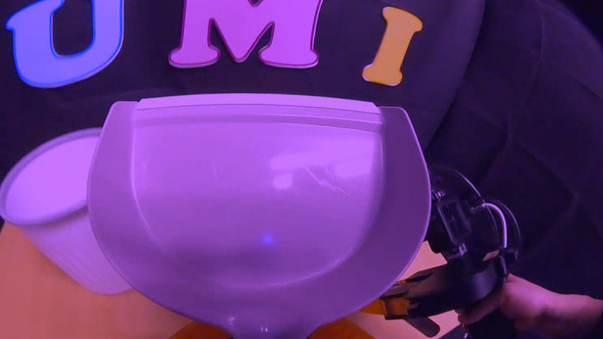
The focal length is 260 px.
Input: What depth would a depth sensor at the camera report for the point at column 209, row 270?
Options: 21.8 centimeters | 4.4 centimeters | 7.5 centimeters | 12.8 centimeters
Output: 12.8 centimeters
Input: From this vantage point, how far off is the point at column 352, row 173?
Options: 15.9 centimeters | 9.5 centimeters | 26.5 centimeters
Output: 15.9 centimeters
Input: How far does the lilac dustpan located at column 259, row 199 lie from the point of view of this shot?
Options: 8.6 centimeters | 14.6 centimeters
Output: 14.6 centimeters
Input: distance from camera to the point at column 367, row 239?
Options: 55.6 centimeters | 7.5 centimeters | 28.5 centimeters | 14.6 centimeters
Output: 14.6 centimeters
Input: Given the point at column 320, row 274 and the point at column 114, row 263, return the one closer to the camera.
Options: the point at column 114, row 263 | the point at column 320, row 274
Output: the point at column 114, row 263
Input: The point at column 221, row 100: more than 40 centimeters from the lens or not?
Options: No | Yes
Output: No
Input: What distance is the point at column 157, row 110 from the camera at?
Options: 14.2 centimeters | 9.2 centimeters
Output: 14.2 centimeters
